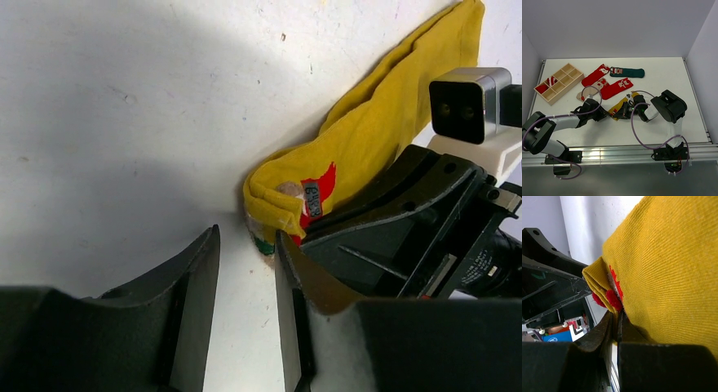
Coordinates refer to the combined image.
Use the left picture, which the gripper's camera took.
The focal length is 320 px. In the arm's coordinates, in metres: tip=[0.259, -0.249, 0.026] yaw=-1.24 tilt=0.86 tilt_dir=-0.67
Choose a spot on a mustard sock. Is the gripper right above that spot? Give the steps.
Mustard sock: pixel (367, 130)
Spot straight below the gripper: (224, 222)
Offset right in the picture: about 0.095 m
Offset up in the picture: about 0.034 m
Picture right, in the arm's axes = (cos(yaw), sin(yaw)) = (cos(-1.24), sin(-1.24)) = (0.325, -0.946)
Picture up, in the arm's axes = (-sin(yaw), cos(yaw)) = (0.946, 0.325)
Move = offset right * picture right + offset up * picture up = 0.095 * (0.325, -0.946) + 0.034 * (0.946, 0.325) = (0.063, -0.079) m
Goal = tip + move = (0.259, -0.249) + (0.063, -0.079) = (0.322, -0.328) m
Distance to move = sqrt(0.063^2 + (-0.079)^2) = 0.101 m
Lined up (within 0.02 m)? 0.101 >= 0.02, so no
